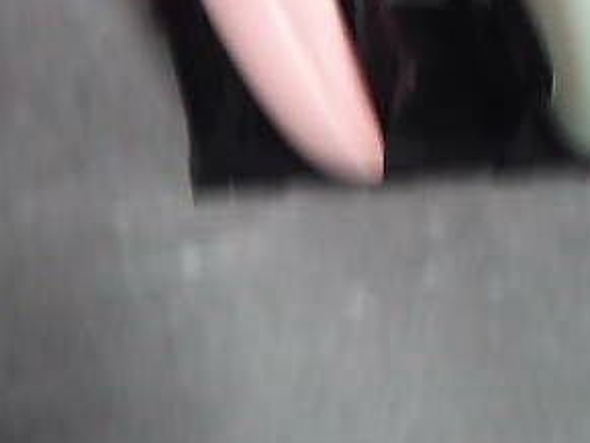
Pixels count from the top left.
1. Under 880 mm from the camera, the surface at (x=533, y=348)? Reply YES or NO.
YES
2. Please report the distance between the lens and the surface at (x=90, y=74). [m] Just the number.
0.448
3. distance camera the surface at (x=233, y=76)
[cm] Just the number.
36.2
